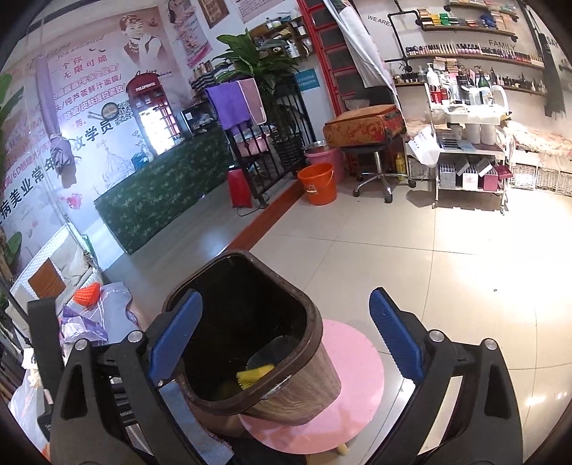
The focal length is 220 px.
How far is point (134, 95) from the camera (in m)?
1.887
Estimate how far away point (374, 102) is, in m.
1.306
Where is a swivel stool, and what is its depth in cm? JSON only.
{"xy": [377, 159], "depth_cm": 146.3}
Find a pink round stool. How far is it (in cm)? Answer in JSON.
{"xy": [361, 361], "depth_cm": 42.0}
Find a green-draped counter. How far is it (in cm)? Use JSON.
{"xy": [161, 193], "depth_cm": 214.7}
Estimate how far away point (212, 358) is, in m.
0.417
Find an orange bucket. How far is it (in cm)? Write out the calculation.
Location: (318, 182)
Edges: (303, 187), (335, 181)
Size in pixels = sqrt((335 - 303)^2 + (187 - 181)^2) = 33 px
True size: about 24.7 cm
Depth = focal length * true size / size in pixels = 220 * 24.7 / 33 = 164.7 cm
